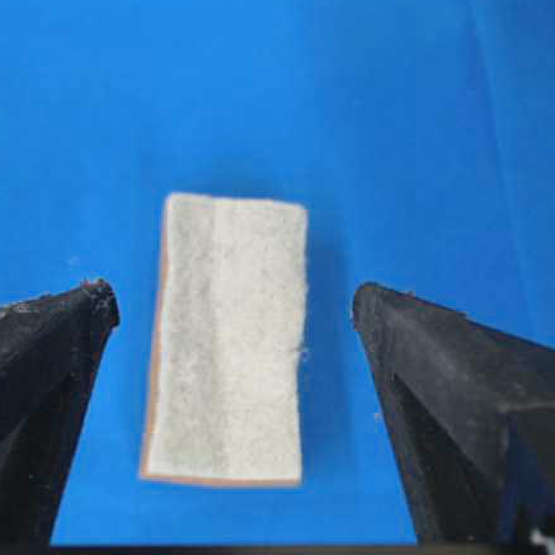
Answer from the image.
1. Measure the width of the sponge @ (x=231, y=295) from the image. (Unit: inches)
Approx. 2.2 inches
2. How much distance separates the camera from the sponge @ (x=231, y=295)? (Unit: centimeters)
Approx. 31.6 centimeters
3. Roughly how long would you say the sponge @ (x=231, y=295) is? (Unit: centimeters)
Approx. 11.0 centimeters
